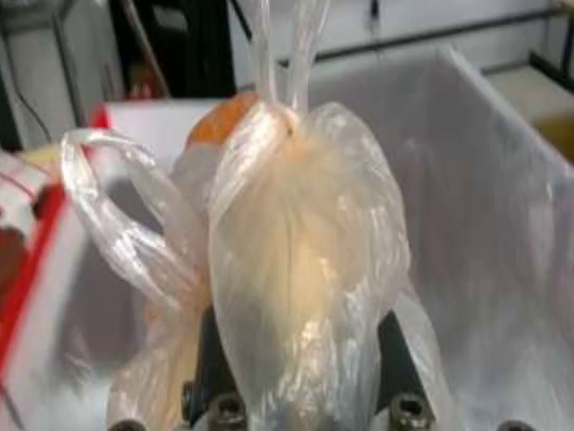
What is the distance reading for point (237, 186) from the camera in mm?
122

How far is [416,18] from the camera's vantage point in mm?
2756

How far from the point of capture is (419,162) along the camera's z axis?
0.35m

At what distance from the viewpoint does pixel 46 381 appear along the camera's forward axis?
19.4 cm

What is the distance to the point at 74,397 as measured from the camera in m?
0.21

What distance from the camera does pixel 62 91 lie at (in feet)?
5.31

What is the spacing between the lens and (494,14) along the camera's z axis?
2.85m

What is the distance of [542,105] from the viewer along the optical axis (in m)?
1.73

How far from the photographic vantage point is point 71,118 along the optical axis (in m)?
1.65

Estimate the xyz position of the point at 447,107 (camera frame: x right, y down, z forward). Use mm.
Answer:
(99, -50, 333)

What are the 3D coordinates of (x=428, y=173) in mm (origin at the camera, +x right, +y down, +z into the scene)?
(92, -20, 348)

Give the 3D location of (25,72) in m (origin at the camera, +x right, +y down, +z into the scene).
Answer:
(-0.787, -0.324, 1.510)
